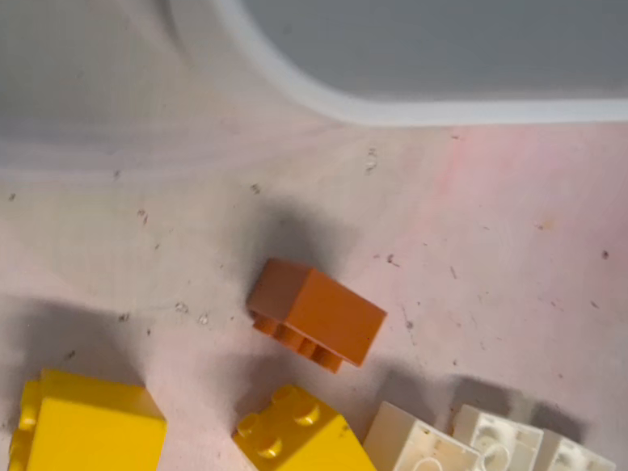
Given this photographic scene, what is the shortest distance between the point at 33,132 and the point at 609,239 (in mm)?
243

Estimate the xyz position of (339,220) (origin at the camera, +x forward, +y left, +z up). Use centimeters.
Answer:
(22.0, -0.7, 0.5)

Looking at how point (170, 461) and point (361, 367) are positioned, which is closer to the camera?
point (170, 461)

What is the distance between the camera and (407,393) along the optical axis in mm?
241

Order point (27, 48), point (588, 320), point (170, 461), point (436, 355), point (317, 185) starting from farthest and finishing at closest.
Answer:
point (588, 320)
point (436, 355)
point (317, 185)
point (170, 461)
point (27, 48)

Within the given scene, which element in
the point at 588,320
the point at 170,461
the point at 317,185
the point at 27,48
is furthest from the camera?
the point at 588,320

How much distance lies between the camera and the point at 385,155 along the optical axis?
0.228 m

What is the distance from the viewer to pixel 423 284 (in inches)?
9.46

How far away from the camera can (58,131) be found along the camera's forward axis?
0.550ft

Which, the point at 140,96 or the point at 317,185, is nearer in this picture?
the point at 140,96

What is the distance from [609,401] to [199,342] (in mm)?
192

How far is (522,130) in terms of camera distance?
0.256 meters

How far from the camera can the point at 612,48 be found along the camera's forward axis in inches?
10.61

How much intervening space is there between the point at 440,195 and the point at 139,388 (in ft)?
0.450

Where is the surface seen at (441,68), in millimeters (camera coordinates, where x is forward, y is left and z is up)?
(233, -43, 58)

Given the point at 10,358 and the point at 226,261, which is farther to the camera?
the point at 226,261

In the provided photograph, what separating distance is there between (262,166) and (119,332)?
0.077 meters

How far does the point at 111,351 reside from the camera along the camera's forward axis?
0.180 meters

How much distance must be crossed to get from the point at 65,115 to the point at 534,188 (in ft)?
0.628

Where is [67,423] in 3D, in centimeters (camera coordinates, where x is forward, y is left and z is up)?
(14.5, 7.2, -5.2)

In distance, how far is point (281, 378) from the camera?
21.3 centimetres

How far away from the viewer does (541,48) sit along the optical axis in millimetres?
253

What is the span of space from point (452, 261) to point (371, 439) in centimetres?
7.4
